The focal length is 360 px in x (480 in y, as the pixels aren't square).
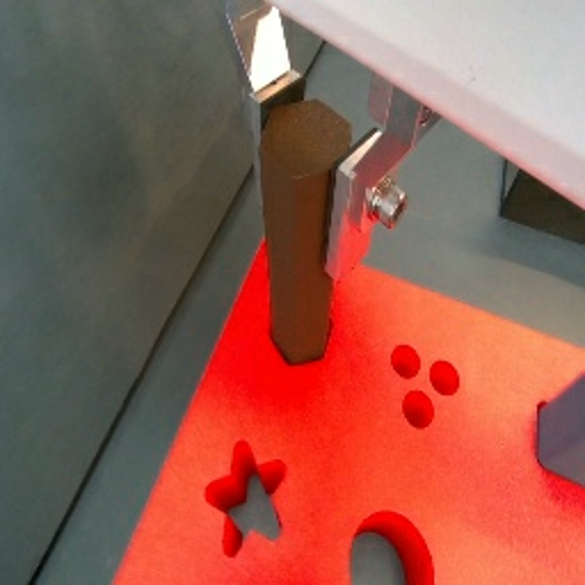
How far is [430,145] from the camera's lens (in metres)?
0.34

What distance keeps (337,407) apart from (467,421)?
6.3cm

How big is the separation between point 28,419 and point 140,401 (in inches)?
2.44

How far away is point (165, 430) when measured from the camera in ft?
0.76

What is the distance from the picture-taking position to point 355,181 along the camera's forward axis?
0.354 feet

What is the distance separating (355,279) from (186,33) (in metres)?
0.21

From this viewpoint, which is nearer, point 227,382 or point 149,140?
point 227,382

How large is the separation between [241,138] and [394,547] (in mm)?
260

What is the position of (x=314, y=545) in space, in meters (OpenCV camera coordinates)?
(0.012, 0.081, 0.154)

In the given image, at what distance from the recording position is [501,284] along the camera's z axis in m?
0.27

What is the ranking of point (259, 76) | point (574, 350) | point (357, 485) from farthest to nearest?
point (574, 350), point (357, 485), point (259, 76)

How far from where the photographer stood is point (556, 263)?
271mm

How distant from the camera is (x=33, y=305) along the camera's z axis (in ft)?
0.68

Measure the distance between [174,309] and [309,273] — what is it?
157 millimetres

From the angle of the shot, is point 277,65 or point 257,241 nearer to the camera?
point 277,65

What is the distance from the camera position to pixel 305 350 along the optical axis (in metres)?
0.18

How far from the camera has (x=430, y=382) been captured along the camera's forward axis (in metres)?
0.20

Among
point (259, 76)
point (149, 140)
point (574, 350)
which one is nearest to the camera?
point (259, 76)

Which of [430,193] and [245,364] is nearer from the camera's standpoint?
[245,364]

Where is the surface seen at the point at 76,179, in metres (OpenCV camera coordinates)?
(-0.133, -0.055, 0.227)

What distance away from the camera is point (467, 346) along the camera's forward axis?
19.1 centimetres

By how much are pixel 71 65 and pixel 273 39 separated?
0.18 meters

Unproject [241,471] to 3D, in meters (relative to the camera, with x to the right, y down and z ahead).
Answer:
(-0.023, 0.069, 0.187)
